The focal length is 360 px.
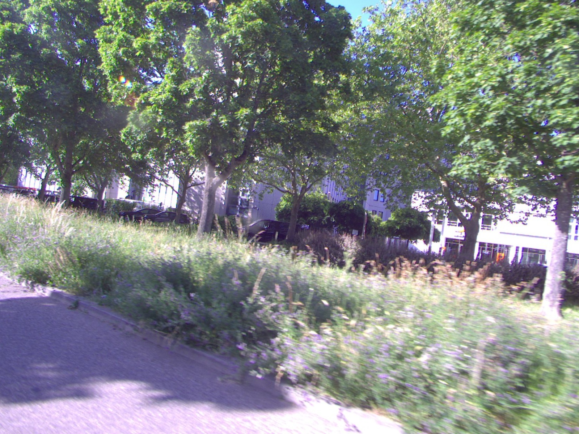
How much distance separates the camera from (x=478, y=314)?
3.99 metres

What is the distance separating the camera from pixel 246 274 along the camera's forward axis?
15.4 feet

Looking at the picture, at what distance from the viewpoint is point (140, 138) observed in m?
14.7

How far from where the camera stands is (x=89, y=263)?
231 inches

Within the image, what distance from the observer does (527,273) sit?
48.7 feet

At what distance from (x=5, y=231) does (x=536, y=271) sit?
58.0 ft

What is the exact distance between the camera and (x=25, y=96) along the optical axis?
15.4 m

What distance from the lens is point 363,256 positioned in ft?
56.2

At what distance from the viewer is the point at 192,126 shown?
404 inches

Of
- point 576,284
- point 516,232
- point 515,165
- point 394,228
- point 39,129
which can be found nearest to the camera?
point 515,165

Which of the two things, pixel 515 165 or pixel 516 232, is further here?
pixel 516 232

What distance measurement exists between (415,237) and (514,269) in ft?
52.5

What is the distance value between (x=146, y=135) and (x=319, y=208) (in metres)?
23.7

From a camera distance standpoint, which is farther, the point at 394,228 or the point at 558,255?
the point at 394,228

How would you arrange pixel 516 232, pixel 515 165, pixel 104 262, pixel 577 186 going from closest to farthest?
pixel 104 262 < pixel 515 165 < pixel 577 186 < pixel 516 232

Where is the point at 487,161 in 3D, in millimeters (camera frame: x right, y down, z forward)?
(5681, -1519, 10216)

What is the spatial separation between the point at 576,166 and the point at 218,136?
33.9 feet

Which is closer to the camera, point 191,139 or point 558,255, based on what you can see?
point 558,255

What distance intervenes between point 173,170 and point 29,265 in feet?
82.4

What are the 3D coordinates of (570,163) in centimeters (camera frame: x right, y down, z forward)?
(536, -98, 677)

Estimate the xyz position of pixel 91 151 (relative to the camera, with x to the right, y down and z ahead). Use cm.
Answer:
(-1128, -356, 2059)

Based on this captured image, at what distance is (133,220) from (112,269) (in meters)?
29.4

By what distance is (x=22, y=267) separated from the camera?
5447 millimetres
